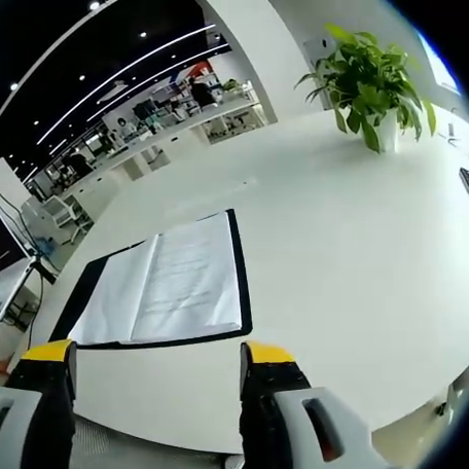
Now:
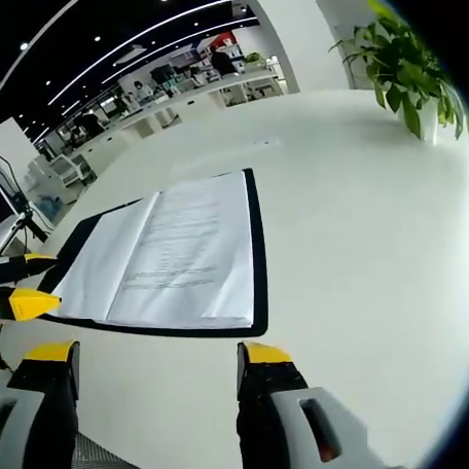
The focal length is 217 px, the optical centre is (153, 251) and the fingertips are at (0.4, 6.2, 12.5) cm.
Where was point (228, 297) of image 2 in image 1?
[222, 310]
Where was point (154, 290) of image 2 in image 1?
[166, 313]
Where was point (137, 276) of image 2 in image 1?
[151, 304]
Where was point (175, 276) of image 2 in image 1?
[181, 301]
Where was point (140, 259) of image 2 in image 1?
[151, 292]
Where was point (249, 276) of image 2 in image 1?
[236, 294]
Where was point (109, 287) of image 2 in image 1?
[129, 315]
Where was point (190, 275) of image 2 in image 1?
[192, 299]
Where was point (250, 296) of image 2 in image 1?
[237, 308]
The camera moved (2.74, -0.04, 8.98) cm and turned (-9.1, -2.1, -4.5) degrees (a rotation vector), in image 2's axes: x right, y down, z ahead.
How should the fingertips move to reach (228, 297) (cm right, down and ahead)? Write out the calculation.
In image 1: (222, 310)
Lens distortion: too large to triangulate
Estimated depth ≈ 20.7 cm
Right of the camera ≈ 7.5 cm
Down from the camera ≈ 4.7 cm
From the fingertips = (right, down, depth) − fingertips = (7.5, 4.7, 20.7) − (0.4, 6.2, 12.5) = (7.1, -1.5, 8.2) cm
Between the fingers? no
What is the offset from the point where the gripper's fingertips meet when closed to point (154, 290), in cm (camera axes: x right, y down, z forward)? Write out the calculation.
In image 1: (166, 313)
Lens distortion: small
Without the rotation = (166, 313) rotated by (9.1, 2.1, 4.5) degrees = (170, 278)
Parallax in x = 170 − 154 = 16 px
Pixels from centre = 170 − 153 = 17 px
Depth = (focal length × move right − pixels from centre × move ahead) / parallax = (217 × 2.74 − 17 × 8.98) / 16 = (594.58 − 152.66) / 16 = 441.92 / 16 = 27.6 cm
Right of the camera = (x − centre x) × depth / focal length = (154 − 153) × 27.6 / 217 = 0.1 cm
Down from the camera = (y − centre y) × depth / focal length = (290 − 251) × 27.6 / 217 = 5.0 cm
From the fingertips = (right, down, depth) − fingertips = (0.1, 5.0, 27.6) − (0.4, 6.2, 12.5) = (-0.3, -1.2, 15.1) cm
Between the fingers? no
